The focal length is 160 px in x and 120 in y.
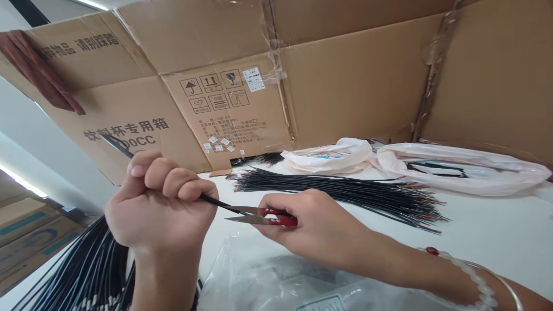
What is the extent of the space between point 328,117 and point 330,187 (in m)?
0.34

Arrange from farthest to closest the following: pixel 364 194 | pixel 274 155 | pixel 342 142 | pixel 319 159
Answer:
pixel 274 155 > pixel 342 142 > pixel 319 159 > pixel 364 194

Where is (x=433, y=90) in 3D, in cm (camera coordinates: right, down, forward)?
(52.7, -29.1, 56.2)

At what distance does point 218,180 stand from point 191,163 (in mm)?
184

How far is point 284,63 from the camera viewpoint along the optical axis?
0.49 meters

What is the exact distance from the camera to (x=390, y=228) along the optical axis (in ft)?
1.14

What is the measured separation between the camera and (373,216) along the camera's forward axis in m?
0.38

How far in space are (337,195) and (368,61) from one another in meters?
0.54

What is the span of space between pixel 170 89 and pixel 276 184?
551 millimetres

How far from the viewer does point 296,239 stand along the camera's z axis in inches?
5.20

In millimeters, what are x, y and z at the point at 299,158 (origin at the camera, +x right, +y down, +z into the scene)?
(81, 14, 563)

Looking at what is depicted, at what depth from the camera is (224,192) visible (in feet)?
1.78

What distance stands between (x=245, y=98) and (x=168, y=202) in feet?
1.68

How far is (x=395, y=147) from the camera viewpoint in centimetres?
56.7

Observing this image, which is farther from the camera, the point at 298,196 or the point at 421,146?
the point at 421,146

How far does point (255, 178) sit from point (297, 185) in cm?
15.1

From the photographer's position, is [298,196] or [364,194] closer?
[298,196]

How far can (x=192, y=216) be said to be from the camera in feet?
0.44

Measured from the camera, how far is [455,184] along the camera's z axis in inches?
15.93

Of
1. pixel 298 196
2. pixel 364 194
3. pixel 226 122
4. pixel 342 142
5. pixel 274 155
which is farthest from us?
pixel 274 155

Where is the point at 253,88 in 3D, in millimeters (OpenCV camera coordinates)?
(-79, -295, 522)

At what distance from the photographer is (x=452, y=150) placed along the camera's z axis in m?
0.49

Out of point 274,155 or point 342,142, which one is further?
point 274,155
